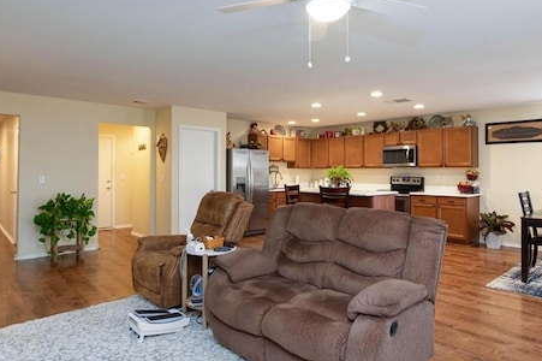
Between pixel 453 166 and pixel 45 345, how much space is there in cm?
633

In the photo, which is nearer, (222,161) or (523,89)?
(523,89)

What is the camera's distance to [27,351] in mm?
2788

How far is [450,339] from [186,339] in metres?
2.00

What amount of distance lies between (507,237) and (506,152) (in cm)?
147

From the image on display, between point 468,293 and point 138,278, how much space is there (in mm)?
3352

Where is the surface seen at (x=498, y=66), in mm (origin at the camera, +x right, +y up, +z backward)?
(2410, 1203, -3674)

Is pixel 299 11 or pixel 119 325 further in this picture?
pixel 119 325

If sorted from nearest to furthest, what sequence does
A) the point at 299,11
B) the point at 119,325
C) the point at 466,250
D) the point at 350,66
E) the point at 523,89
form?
the point at 299,11 < the point at 119,325 < the point at 350,66 < the point at 523,89 < the point at 466,250

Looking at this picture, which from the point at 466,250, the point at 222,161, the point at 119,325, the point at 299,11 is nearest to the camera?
the point at 299,11

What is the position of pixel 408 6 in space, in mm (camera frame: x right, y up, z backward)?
(753, 952, -1927)

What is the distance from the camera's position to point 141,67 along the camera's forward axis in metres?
4.02

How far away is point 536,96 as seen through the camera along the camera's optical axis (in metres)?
5.14

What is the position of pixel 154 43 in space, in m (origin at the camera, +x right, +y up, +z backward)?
(-1.00, 1.19, -3.25)

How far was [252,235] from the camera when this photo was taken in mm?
7474

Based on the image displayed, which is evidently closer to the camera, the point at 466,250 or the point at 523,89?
the point at 523,89

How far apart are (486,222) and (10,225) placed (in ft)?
27.9

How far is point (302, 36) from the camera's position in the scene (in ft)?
9.85

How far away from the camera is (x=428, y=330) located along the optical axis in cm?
222

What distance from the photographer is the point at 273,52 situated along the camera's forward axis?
3423 mm

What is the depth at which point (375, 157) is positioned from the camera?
7.62 metres

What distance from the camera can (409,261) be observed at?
232 centimetres

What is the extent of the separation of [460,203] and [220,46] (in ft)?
16.2
